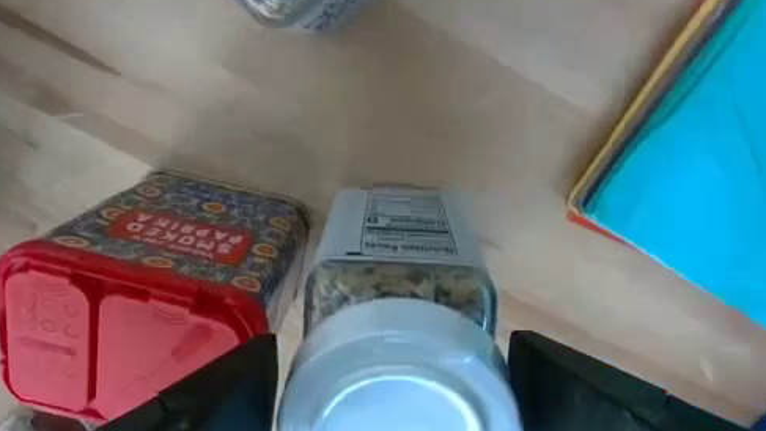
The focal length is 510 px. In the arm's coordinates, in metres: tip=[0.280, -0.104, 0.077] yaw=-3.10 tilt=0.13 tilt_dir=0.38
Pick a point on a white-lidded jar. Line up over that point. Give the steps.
White-lidded jar: pixel (395, 389)
Going straight down, the gripper lands at: (398, 354)
Error right in the image ≈ 0.000 m
Error up in the image ≈ 0.007 m (measured in the arm's xy plane; from this camera angle, the point appears below the landing spot)
Image right, in the arm's axes = (cos(yaw), sin(yaw)) = (cos(-3.10), sin(-3.10)) = (-0.999, -0.042)
Image up, in the arm's axes = (-sin(yaw), cos(yaw)) = (0.042, -0.999)
Move = error right × image right + error up × image up = 0.000 × (-0.999, -0.042) + 0.007 × (0.042, -0.999) = (0.000, -0.007) m
Target = tip + move = (0.280, -0.104) + (0.000, -0.007) = (0.280, -0.111) m
Distance to move = √(0.000² + (-0.007)²) = 0.007 m
Lined up to begin with (within 0.02 m)? 0.007 < 0.02, so yes
